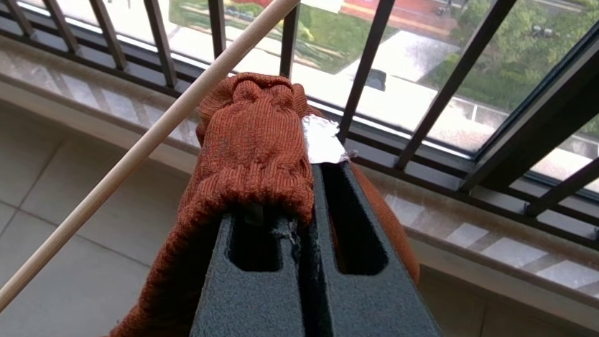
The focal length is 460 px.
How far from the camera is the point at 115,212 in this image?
3.272ft

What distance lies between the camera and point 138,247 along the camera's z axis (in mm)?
978

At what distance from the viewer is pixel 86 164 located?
40.18 inches

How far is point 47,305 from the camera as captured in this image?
3.079ft

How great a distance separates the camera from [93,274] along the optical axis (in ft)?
3.147

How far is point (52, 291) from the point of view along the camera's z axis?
3.104ft

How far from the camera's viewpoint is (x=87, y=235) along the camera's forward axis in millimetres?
980

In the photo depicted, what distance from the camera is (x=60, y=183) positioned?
1006 millimetres
